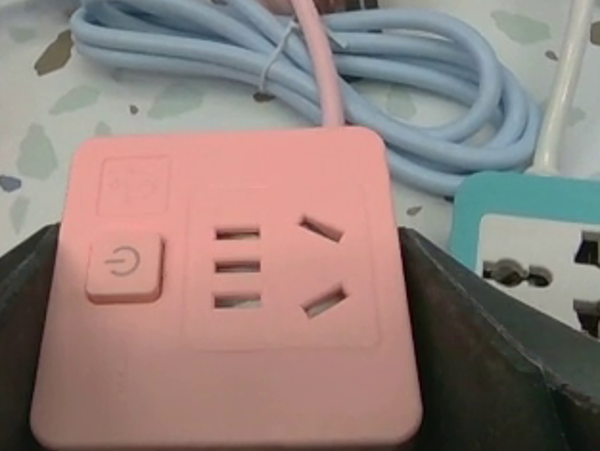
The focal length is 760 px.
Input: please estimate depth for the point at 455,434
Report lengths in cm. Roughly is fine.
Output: Approx. 11 cm
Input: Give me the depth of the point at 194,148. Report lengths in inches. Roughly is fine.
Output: Approx. 5 in
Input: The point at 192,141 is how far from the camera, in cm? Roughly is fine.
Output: Approx. 14 cm
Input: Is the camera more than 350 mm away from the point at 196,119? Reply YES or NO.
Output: NO
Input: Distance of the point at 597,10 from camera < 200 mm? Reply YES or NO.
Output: NO
